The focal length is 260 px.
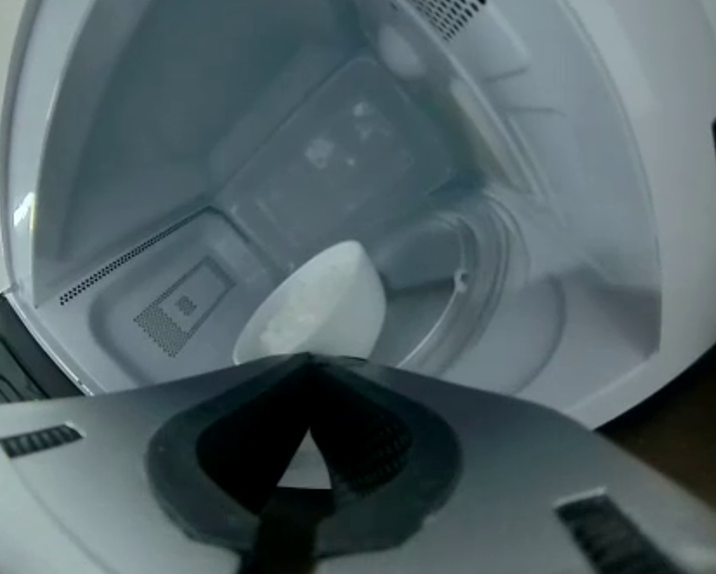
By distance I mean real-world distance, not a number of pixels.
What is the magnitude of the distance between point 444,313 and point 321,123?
9.36 inches

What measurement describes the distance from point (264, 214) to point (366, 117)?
18.6cm

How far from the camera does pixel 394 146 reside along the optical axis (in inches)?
10.35

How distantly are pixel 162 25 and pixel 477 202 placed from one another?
21.1 centimetres

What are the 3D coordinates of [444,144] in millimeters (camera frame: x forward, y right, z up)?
(246, 96, 143)

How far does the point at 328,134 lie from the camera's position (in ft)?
0.851

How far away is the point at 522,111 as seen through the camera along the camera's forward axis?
0.064 meters

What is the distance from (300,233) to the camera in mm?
345

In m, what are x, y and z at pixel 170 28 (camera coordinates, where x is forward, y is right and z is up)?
(0.043, -0.057, 0.079)

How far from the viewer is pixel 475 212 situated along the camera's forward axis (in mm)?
183

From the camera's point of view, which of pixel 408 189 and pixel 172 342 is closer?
pixel 172 342

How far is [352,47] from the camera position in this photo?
0.608 feet

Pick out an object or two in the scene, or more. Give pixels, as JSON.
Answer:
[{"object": "glass turntable", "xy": [500, 287]}]

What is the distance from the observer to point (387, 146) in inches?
10.38

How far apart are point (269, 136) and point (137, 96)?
22.7 centimetres

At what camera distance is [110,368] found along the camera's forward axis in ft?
0.482

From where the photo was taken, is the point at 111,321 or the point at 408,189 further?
the point at 408,189

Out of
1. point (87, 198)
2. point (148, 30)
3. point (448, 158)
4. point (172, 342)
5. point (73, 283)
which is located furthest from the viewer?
point (448, 158)
